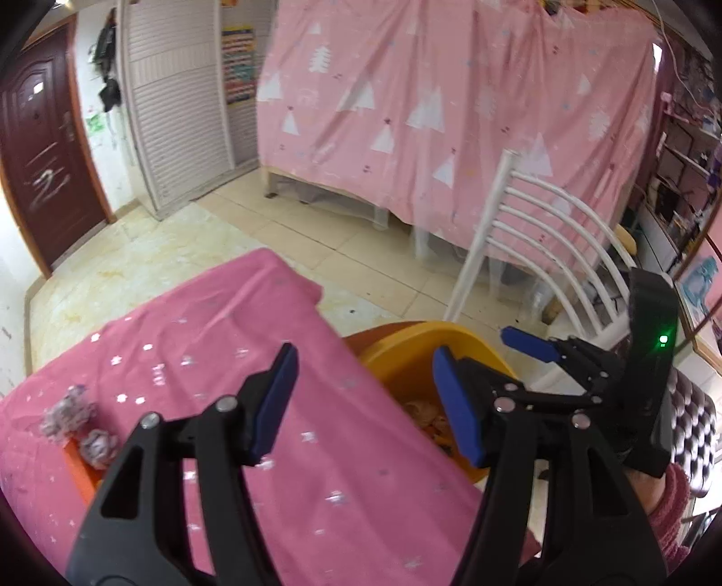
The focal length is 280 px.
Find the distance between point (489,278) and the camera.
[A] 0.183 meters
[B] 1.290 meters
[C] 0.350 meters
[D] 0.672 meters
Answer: B
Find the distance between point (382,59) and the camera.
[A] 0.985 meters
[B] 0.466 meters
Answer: A
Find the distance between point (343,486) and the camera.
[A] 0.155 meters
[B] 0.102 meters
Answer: A
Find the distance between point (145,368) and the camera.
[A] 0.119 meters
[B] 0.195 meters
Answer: B
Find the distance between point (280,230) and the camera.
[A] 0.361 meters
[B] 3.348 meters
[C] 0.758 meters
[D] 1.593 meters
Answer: D
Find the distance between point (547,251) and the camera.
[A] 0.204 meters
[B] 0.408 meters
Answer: B
